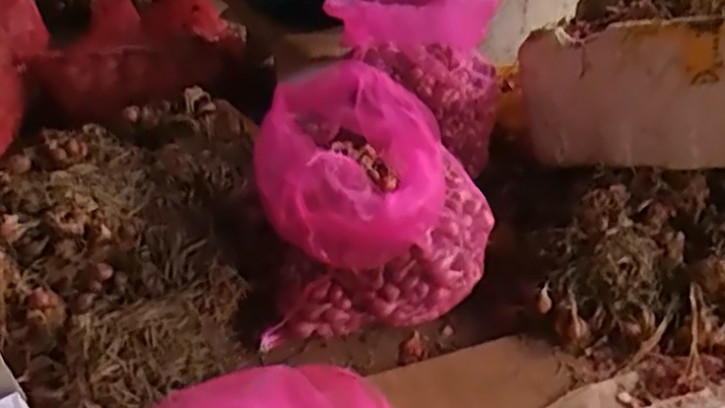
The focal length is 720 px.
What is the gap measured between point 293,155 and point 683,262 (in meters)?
0.677

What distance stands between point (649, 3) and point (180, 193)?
94.7 centimetres

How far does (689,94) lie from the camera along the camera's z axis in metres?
1.281

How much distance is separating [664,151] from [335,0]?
0.675 meters

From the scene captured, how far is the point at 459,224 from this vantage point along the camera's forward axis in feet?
3.636

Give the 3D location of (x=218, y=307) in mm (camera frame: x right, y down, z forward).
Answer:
(-231, 166, 1157)

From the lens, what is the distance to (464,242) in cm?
112.7

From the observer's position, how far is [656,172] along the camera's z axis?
4.479ft

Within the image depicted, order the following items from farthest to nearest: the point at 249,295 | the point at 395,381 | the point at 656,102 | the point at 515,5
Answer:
the point at 515,5
the point at 656,102
the point at 249,295
the point at 395,381

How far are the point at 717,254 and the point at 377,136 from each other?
593 millimetres

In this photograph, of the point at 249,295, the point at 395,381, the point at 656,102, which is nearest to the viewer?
the point at 395,381

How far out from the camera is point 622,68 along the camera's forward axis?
1.285 metres

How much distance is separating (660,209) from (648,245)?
0.120 m

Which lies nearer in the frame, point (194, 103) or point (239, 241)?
point (239, 241)

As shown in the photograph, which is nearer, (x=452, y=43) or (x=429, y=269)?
(x=429, y=269)

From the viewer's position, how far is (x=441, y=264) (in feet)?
3.571

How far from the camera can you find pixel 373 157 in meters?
1.187

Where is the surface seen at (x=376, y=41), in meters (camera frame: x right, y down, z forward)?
(0.026, -0.312, 1.379)

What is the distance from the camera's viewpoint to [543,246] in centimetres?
115.7

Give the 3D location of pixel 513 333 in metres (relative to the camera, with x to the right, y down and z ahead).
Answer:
(0.246, 0.211, 1.173)

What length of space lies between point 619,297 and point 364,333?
1.334 ft

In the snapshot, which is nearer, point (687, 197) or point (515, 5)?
point (687, 197)

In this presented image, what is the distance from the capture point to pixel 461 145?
137.8cm
